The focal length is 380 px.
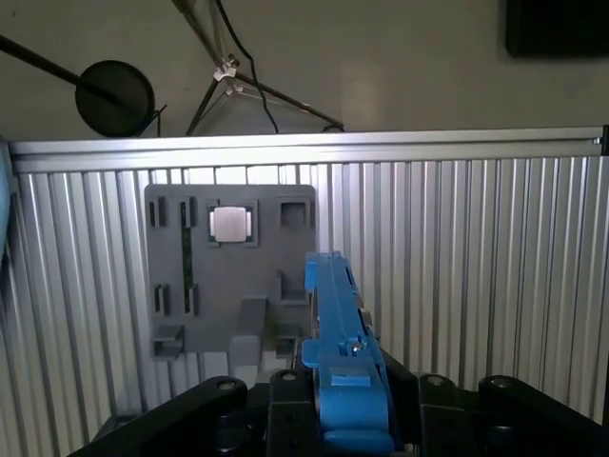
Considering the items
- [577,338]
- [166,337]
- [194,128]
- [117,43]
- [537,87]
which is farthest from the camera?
[537,87]

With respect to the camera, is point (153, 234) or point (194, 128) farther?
point (194, 128)

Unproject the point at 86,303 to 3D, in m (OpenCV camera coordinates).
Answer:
(-0.271, 0.086, 0.465)

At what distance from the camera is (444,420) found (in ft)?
0.295

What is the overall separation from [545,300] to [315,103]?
93.0 cm

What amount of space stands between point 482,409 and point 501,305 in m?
0.455

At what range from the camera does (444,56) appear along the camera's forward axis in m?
1.248

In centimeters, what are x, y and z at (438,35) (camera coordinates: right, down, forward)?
(44.5, -65.8, 124.1)

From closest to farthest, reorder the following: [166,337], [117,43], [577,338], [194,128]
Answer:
1. [166,337]
2. [577,338]
3. [194,128]
4. [117,43]

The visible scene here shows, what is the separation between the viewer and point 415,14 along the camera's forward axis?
123.1 centimetres

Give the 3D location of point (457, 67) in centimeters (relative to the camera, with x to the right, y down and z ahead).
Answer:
(51.4, -55.9, 125.3)

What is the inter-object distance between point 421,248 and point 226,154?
10.85 inches

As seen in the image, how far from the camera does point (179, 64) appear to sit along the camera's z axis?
3.879 feet

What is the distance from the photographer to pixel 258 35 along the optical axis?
3.929 ft

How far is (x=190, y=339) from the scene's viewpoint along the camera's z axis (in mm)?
475

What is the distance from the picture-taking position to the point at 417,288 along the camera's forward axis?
0.496m

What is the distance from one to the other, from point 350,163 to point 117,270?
31.9 centimetres

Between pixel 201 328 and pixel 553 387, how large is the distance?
499 mm

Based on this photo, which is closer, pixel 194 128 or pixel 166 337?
pixel 166 337

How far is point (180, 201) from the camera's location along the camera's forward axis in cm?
45.3

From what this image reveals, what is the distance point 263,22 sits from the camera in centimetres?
119.6

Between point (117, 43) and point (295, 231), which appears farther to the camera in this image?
point (117, 43)

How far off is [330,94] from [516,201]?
0.862 m
